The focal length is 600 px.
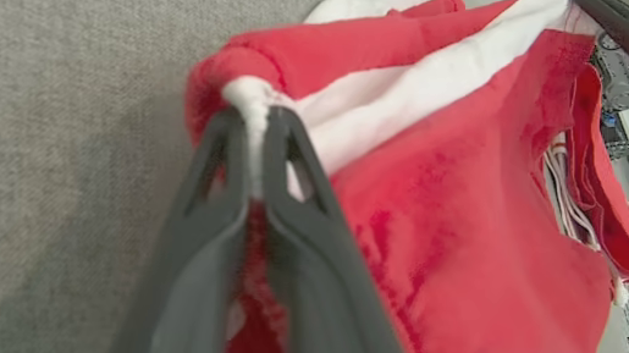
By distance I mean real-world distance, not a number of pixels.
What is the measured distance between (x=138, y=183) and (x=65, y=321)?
0.114 ft

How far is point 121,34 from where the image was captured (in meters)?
0.14

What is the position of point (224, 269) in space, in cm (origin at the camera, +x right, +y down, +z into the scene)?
(-1.1, 1.1, 7.5)

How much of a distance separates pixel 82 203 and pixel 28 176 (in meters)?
0.01

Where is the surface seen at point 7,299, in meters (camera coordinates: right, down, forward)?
(-0.055, 0.022, 0.104)

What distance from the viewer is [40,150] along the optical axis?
0.12 m

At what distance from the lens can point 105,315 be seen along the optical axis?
0.12 metres

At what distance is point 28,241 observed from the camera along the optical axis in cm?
11.0

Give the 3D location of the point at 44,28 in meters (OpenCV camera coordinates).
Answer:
(-0.059, -0.032, 0.122)

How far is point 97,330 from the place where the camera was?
119mm

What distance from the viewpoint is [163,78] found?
149 millimetres

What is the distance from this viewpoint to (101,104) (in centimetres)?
13.1

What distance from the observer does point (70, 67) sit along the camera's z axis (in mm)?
126

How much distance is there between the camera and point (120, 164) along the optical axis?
132mm
